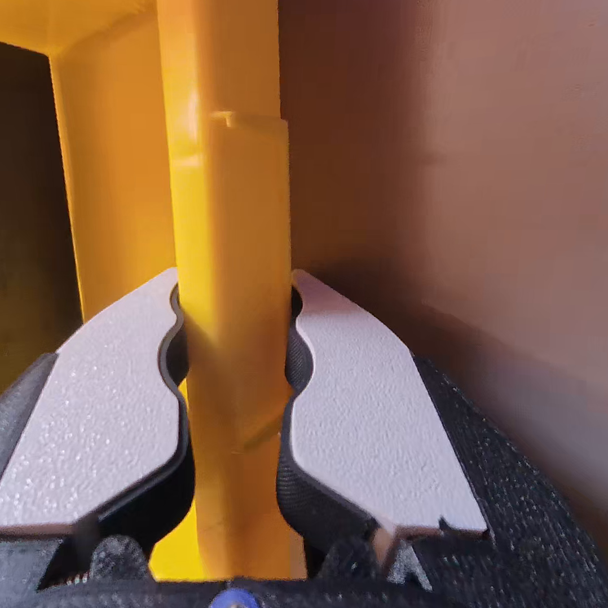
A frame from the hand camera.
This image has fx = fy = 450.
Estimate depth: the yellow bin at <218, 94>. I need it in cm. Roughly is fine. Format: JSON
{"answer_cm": 9}
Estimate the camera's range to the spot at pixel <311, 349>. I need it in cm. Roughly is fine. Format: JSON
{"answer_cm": 10}
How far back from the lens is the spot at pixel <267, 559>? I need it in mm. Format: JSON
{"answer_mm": 126}
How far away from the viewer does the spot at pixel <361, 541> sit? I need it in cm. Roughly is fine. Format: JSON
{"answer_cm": 7}
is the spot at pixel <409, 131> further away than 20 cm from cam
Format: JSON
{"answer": false}
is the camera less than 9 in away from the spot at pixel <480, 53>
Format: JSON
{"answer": true}
